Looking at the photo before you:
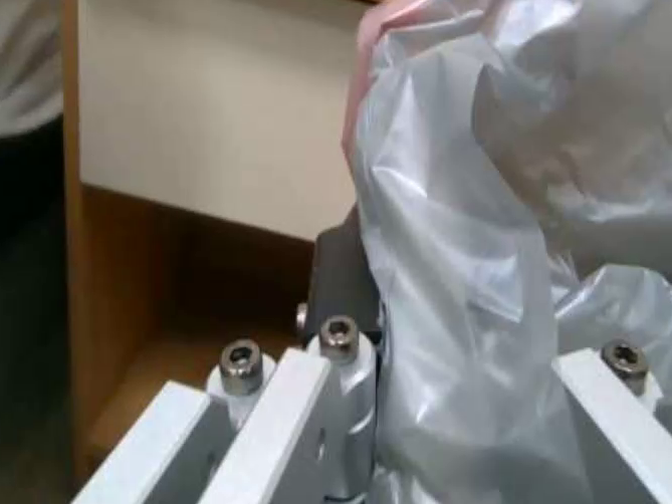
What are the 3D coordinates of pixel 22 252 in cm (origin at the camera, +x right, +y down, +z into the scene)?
(-34.6, 0.0, 55.1)

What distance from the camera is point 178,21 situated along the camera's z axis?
347 mm

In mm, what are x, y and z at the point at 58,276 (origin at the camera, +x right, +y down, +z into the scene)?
(-357, 23, 645)

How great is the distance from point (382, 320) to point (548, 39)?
0.179 feet

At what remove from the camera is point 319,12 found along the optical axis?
1.099ft

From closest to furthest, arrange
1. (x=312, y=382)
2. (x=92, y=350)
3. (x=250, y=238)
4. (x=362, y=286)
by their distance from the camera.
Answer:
(x=312, y=382), (x=362, y=286), (x=92, y=350), (x=250, y=238)

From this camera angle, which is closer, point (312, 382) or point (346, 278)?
point (312, 382)

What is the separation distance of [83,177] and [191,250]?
1.101 ft

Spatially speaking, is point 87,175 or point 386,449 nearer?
point 386,449

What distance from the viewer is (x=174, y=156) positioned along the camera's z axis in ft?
1.257

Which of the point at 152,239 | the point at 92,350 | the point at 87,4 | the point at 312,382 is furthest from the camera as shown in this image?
the point at 152,239

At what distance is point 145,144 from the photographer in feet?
1.255

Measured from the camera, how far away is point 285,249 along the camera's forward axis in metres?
0.745

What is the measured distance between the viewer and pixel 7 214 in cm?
47.0

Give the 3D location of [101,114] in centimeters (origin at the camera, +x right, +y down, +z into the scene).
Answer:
(-18.0, -7.9, 37.8)

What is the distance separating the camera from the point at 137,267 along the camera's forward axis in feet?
1.776

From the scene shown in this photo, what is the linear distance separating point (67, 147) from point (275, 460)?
38.9 cm

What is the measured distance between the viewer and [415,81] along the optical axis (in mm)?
102

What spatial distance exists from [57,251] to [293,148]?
1.346 ft

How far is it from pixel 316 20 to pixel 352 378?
0.281m

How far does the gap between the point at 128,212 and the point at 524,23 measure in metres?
0.468

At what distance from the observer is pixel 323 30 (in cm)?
34.0

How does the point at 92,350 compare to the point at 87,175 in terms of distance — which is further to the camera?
the point at 92,350
